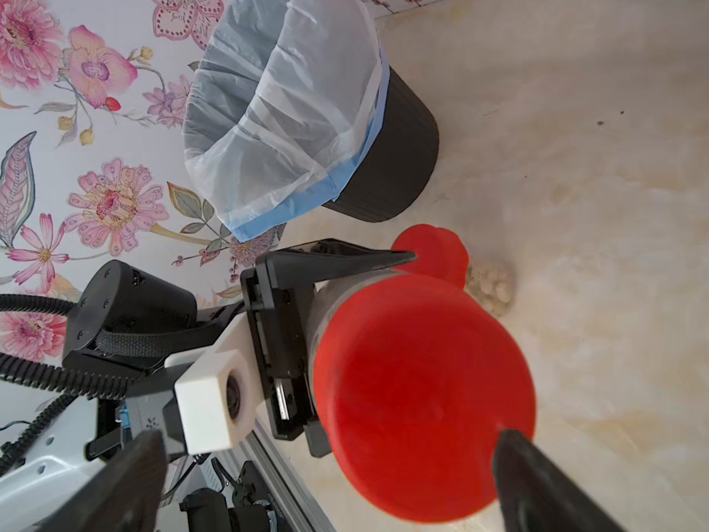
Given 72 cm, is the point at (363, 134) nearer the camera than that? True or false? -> true
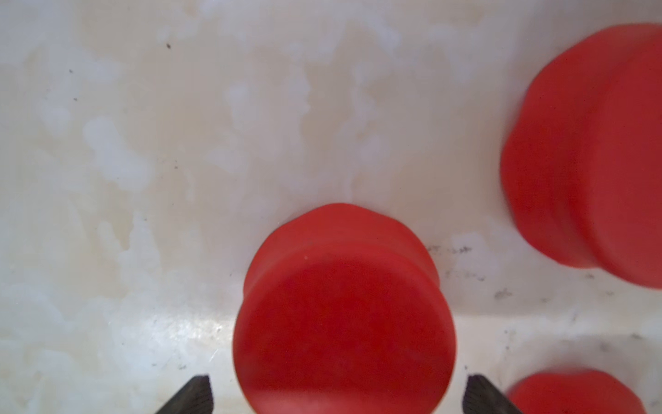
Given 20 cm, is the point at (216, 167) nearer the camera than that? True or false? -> true
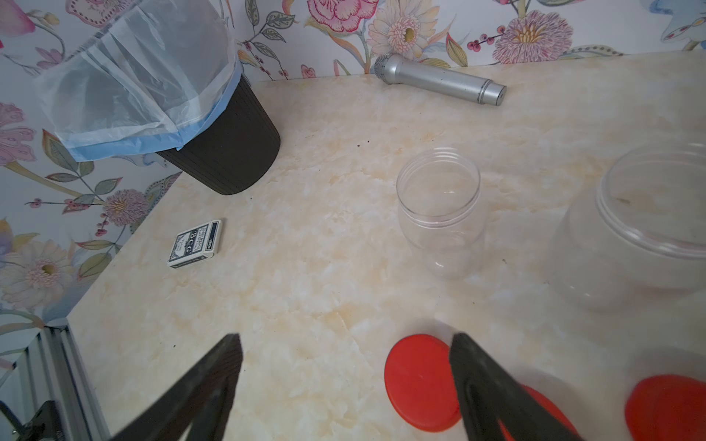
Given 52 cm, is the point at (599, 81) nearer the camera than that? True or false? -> true
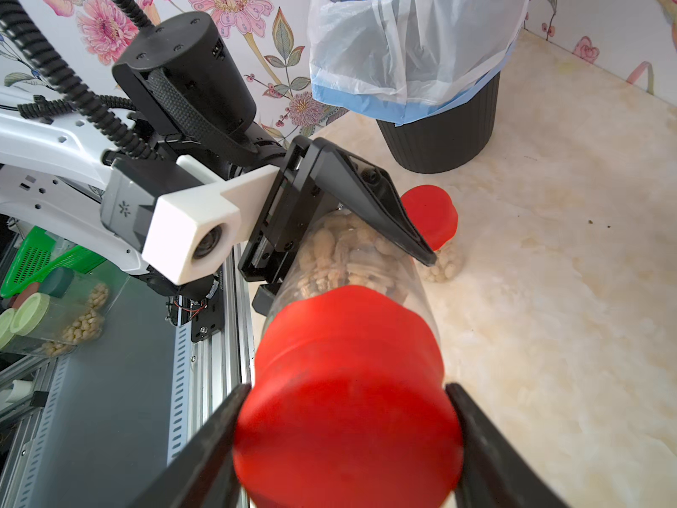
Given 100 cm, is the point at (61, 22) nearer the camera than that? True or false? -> true
